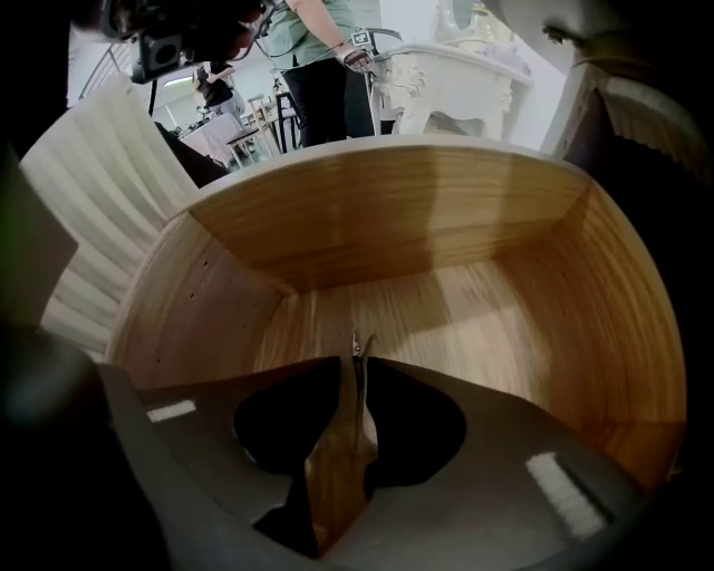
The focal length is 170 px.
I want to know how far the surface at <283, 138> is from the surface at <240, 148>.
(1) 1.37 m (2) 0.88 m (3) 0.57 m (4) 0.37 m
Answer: 1
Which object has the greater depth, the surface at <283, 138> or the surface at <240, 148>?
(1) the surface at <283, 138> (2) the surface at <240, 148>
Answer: 2
